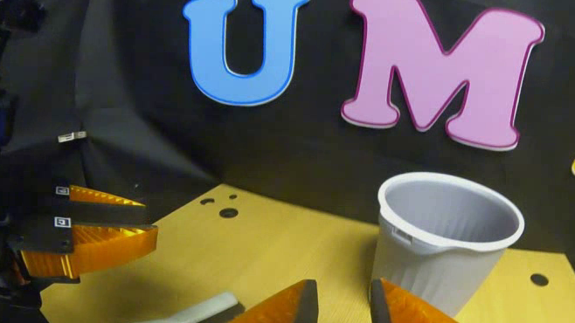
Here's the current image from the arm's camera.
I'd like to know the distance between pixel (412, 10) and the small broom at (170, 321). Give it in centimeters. It comes to 71.3 centimeters.
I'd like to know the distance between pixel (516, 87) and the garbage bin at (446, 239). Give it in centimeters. It comes to 35.5 centimeters.
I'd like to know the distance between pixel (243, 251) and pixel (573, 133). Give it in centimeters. It comes to 78.2 centimeters.
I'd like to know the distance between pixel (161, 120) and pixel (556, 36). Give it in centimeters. It comes to 105.0 centimeters.
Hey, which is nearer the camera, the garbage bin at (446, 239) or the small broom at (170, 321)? The garbage bin is the nearer one.
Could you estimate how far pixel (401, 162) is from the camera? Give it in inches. I'd say 22.0 inches.
